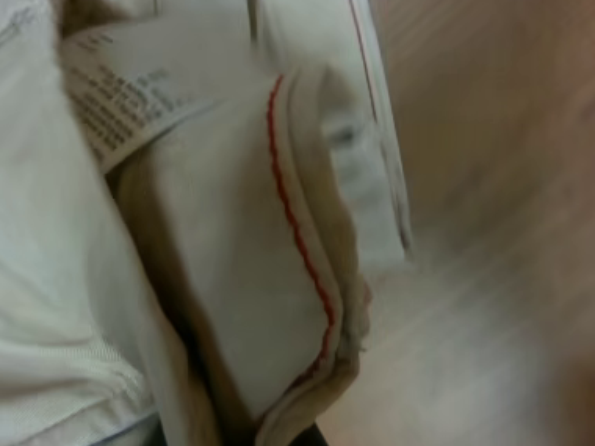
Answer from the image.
From the camera's point of view, is the spot at (494, 188) more than 14 inches away? nope
I'd like the distance from the camera to the spot at (567, 21). I need it in inches. 7.9 inches
Please report the distance between the lens and the spot at (174, 442). I need it in inches. 2.7 inches
From the camera's point of view, is the spot at (561, 61) more than 4 inches away? yep
